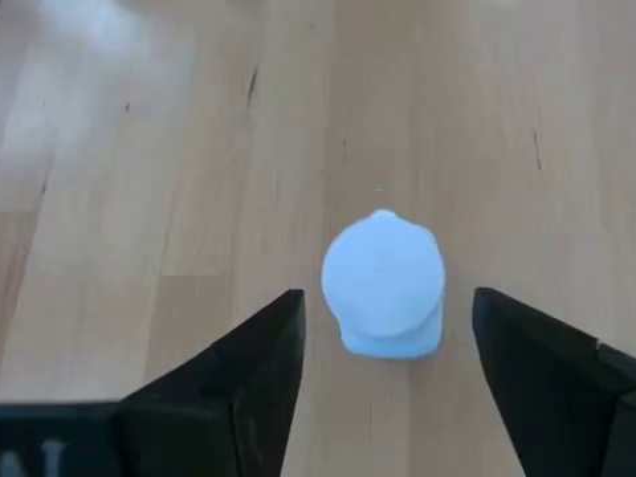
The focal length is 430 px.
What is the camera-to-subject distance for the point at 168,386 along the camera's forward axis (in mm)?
63

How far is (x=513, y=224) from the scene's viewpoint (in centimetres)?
20.6

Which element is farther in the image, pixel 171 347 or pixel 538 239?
pixel 171 347

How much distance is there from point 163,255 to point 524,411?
21.9 centimetres

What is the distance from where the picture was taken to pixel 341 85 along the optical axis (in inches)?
10.07

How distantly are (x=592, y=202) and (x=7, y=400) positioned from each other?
0.334 meters

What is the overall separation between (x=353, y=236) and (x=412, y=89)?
0.461 ft

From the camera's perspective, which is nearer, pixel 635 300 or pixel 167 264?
pixel 635 300

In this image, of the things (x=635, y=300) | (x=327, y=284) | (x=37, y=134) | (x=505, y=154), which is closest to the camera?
(x=327, y=284)

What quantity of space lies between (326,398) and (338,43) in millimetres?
207

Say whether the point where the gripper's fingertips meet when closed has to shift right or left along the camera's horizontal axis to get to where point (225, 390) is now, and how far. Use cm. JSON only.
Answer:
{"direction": "left", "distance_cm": 3.2}

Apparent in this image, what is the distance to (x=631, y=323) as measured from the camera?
7.10 inches

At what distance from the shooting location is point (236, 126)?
26.7 cm

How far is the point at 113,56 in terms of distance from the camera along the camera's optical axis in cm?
31.2

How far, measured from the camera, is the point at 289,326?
85mm

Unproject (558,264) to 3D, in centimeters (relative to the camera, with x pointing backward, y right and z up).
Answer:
(-19.6, 11.5, -1.2)

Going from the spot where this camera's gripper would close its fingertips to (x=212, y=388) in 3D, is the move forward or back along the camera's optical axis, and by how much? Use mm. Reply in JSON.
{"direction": "back", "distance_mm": 47}

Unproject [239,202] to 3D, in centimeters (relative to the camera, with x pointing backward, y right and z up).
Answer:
(-25.2, -4.5, 2.1)

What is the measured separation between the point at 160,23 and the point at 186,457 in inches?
13.02

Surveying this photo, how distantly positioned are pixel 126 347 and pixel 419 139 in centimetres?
19.9

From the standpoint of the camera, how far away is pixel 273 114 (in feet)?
0.862

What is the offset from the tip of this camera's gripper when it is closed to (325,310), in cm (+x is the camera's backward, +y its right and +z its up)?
(-11.2, -1.5, -1.9)

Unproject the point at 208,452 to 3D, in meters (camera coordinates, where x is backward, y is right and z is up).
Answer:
(-0.052, -0.013, -0.026)

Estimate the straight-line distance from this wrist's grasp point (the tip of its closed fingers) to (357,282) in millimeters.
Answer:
27

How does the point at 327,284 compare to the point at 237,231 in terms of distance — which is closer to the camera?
the point at 327,284

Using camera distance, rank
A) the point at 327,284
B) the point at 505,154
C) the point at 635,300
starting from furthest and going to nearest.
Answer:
the point at 505,154 → the point at 635,300 → the point at 327,284

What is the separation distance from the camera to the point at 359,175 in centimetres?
23.6
